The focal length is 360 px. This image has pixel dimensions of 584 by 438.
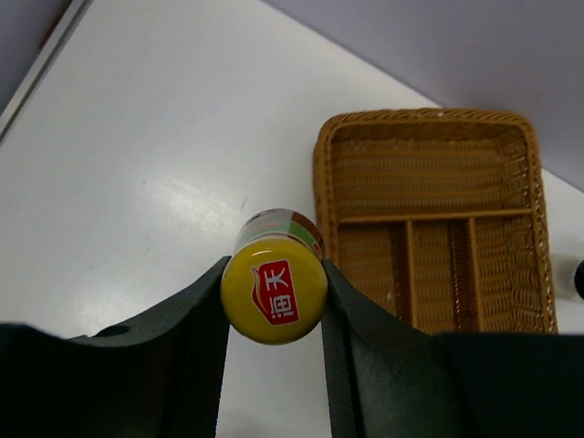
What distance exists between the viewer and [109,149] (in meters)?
0.423

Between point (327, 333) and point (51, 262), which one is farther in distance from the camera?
point (51, 262)

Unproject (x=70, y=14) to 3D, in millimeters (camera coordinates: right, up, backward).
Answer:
(-270, 254, -433)

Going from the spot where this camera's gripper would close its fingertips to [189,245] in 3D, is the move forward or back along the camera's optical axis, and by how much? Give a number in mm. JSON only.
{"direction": "forward", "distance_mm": 283}

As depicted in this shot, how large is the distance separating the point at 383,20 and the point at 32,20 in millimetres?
420

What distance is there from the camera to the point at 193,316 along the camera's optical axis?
87mm

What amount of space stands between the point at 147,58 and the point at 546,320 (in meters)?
0.596

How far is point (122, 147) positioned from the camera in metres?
0.425

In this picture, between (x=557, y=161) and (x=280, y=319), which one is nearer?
(x=280, y=319)

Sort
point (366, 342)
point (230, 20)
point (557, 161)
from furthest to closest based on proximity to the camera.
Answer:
point (557, 161) > point (230, 20) > point (366, 342)

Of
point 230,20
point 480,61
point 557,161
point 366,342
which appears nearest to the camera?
point 366,342

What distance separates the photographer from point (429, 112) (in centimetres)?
43.3

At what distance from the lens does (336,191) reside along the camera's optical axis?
460mm

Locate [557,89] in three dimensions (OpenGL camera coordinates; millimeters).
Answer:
(298, 146, -393)

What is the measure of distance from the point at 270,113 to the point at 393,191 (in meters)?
0.190

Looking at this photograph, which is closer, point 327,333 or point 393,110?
point 327,333

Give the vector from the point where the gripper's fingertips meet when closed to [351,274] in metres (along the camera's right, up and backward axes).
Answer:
(0.084, -0.050, -0.307)

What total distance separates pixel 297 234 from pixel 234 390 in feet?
1.215

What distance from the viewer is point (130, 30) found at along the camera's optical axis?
0.434 meters

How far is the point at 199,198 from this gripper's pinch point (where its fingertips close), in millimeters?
310

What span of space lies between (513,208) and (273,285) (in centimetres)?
48.8

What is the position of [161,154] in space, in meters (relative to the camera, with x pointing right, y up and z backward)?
(-0.156, 0.081, -0.432)

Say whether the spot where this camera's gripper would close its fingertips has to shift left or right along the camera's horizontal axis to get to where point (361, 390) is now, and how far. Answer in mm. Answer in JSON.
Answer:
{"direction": "right", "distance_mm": 17}

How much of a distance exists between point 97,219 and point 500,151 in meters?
0.535

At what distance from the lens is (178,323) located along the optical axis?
8.0cm

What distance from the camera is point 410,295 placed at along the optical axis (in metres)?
0.419

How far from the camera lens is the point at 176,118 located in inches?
17.22
